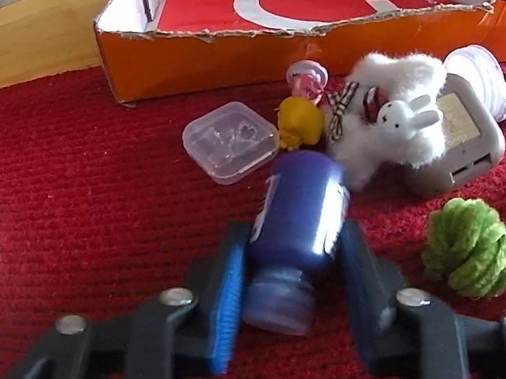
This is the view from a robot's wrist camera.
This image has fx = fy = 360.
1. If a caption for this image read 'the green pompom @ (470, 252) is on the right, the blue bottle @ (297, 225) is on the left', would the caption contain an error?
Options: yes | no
no
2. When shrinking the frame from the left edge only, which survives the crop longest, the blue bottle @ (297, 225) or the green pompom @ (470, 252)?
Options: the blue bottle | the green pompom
the green pompom
